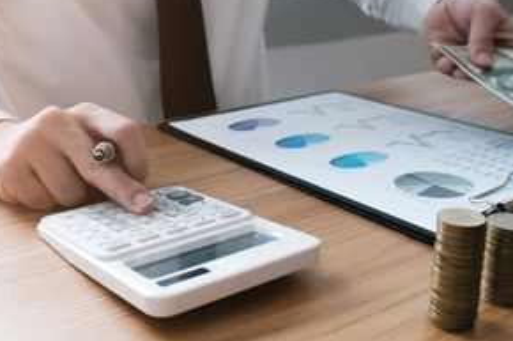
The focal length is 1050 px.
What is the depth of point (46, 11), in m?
0.951
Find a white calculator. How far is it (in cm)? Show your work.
Pixel: (176, 248)
Edges: (38, 230), (317, 255)
Size in the image = √((317 - 38)² + (255 - 230)²) = 280 px
Physical size ≈ 15.6 cm
Depth = focal length × physical size / size in the image = 1050 × 15.6 / 280 = 58.5 cm
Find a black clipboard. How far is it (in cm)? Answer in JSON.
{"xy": [397, 204], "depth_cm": 66.3}
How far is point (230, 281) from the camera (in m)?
0.555
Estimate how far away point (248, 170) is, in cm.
74.2
